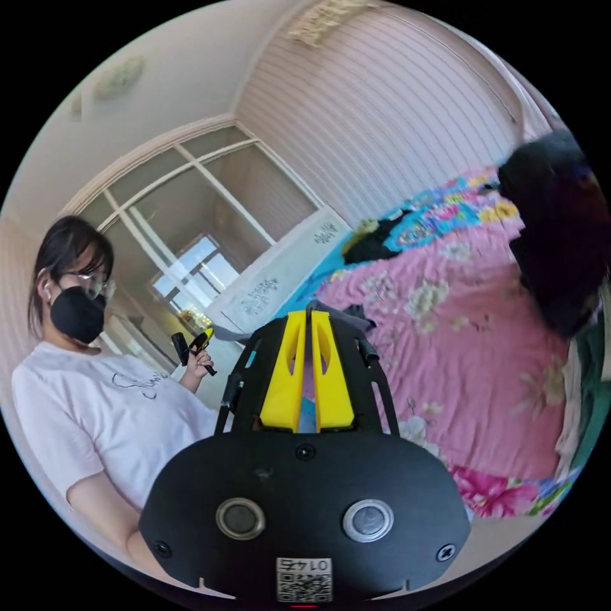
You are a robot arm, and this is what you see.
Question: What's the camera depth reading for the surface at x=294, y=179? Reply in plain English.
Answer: In camera coordinates, the surface at x=294, y=179 has a depth of 81.2 inches.

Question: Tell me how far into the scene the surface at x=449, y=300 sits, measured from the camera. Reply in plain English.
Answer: The surface at x=449, y=300 appears at a camera distance of 18.2 inches.

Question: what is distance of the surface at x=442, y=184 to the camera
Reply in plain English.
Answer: The depth at the surface at x=442, y=184 is 45.1 inches.

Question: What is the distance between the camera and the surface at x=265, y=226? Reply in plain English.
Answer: The estimated depth of the surface at x=265, y=226 from the camera is 74.0 inches.

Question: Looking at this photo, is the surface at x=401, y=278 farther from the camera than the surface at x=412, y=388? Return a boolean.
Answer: True

